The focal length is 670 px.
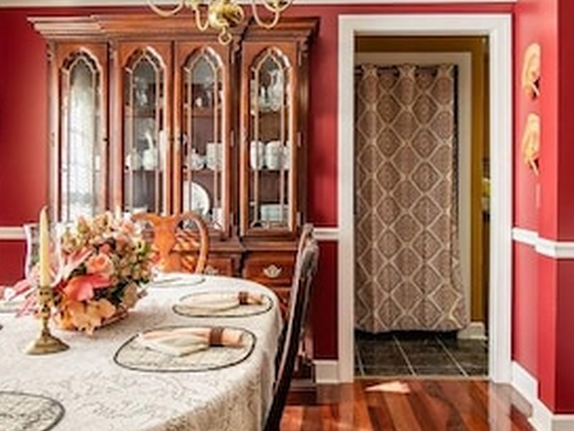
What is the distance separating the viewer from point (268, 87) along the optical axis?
3.79 metres

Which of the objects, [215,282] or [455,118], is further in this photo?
[455,118]

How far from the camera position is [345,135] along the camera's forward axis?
3932 mm

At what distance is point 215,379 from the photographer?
4.64ft

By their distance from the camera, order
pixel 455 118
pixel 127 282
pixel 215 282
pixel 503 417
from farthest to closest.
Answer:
1. pixel 455 118
2. pixel 503 417
3. pixel 215 282
4. pixel 127 282

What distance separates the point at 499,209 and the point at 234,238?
157 cm

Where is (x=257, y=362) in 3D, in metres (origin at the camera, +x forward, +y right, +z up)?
(1.57, -0.07, -0.34)

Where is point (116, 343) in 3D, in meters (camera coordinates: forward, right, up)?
(1.71, -0.43, -0.32)

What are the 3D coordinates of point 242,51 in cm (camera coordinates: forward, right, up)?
(370, -25, 91)

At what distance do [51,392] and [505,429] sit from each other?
8.35ft

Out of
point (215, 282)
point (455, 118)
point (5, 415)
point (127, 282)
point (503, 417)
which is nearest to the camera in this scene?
point (5, 415)

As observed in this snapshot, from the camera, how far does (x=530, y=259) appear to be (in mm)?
3626

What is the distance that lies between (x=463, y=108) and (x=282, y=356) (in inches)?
152

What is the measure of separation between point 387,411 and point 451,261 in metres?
1.97

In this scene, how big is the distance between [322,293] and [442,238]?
1.60 metres

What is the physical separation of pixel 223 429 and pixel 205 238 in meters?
1.82

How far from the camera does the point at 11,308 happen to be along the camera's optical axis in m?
2.15

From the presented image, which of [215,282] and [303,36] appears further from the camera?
[303,36]

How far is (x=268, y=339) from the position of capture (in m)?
1.87

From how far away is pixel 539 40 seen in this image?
3.40m

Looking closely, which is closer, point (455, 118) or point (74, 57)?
point (74, 57)

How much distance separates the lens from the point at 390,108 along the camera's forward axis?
5.17 metres

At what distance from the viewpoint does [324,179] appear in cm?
397
